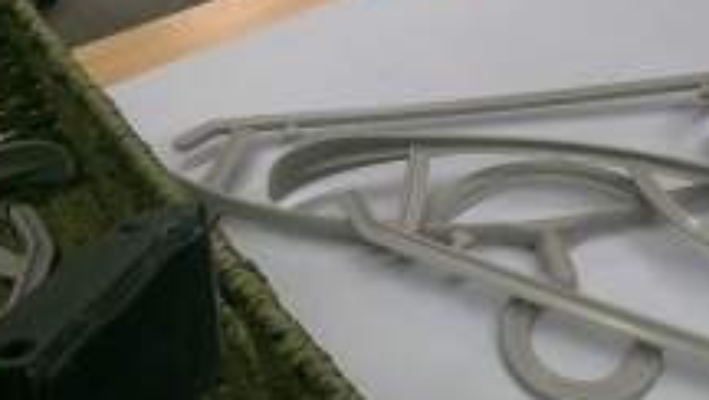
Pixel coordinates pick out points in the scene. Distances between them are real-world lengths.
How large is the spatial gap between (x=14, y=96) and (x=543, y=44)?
29.7 centimetres

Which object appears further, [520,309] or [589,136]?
[589,136]

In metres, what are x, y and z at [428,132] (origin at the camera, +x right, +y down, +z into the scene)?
(0.041, -0.037, 0.386)

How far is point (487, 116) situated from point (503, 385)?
0.173 m

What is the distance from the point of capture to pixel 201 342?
0.096 meters

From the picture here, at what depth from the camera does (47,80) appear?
0.912 feet

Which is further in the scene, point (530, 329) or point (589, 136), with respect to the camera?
point (589, 136)

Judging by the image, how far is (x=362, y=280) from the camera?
31.4 cm

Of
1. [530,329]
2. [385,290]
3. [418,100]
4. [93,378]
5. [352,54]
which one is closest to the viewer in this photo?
[93,378]

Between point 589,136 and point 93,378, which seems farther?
point 589,136

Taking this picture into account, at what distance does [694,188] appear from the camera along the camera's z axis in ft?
1.076

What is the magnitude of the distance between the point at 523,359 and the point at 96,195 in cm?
20.7

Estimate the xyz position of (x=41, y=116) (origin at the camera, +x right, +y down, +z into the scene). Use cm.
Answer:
(-14.6, -4.0, 35.6)

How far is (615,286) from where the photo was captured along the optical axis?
11.71 inches

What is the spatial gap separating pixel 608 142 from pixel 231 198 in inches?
7.76

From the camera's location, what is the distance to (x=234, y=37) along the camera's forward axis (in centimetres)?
51.1

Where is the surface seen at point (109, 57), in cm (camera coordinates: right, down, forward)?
(-16.1, -9.6, 49.9)

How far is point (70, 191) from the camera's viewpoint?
0.361 meters

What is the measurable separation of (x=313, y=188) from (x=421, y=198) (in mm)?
58

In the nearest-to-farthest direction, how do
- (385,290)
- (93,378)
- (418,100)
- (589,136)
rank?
(93,378) → (385,290) → (589,136) → (418,100)

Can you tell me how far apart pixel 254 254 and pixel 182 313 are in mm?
242

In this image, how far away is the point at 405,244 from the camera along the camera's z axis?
311 mm

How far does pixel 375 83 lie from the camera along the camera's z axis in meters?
0.424
